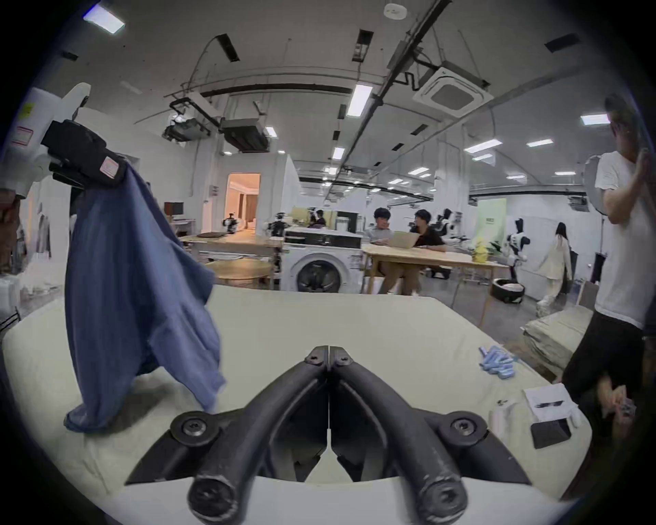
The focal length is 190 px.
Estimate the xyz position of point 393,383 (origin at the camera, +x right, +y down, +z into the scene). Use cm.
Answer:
(15.9, 29.4, 39.8)

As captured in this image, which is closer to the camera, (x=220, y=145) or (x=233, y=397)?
(x=233, y=397)

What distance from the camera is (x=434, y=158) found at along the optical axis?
636.4cm

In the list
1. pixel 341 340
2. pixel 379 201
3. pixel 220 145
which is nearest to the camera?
pixel 341 340

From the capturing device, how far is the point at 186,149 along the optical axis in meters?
4.302

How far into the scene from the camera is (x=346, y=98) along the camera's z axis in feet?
16.054

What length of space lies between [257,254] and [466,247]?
14.439ft

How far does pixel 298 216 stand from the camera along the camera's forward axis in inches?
296.39

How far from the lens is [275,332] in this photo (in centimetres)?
58.2

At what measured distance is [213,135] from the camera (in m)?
4.519

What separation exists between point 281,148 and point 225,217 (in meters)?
4.561

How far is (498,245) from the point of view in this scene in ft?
8.798

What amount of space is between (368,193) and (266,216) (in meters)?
4.731

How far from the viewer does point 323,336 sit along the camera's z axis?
59.5 centimetres

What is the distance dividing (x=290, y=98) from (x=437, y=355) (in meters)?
7.431

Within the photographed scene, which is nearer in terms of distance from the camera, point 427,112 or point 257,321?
point 257,321

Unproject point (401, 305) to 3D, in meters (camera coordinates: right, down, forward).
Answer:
(0.360, 0.212, 0.897)

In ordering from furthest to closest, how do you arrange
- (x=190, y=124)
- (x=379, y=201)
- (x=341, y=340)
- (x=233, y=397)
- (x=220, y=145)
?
(x=379, y=201)
(x=220, y=145)
(x=190, y=124)
(x=341, y=340)
(x=233, y=397)

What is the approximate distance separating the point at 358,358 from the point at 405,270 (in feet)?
5.082

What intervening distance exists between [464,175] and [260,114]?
793.0 centimetres

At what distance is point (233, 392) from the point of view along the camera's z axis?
317 millimetres

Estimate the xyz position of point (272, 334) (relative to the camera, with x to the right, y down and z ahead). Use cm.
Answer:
(-17.5, 22.6, 56.8)
